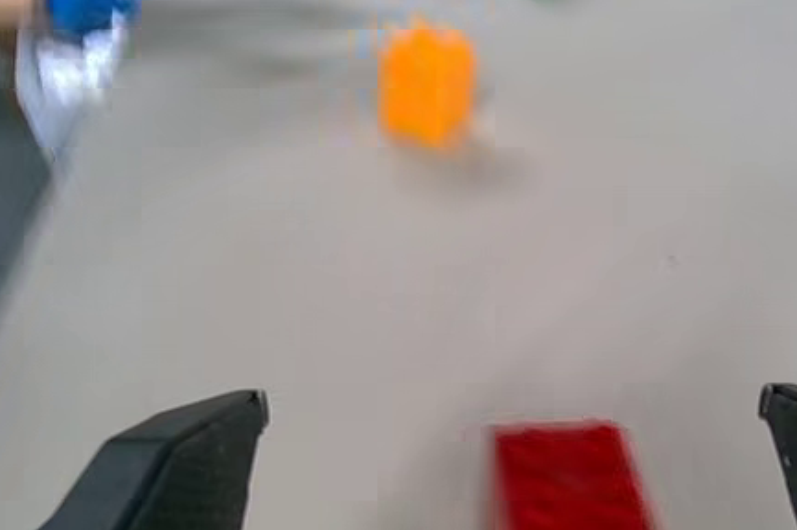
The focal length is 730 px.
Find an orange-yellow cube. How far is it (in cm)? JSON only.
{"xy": [427, 63], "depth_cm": 31.3}
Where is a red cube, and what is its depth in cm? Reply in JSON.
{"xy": [575, 529], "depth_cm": 15.0}
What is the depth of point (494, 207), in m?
0.306
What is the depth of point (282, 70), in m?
0.377
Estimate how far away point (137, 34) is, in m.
0.396
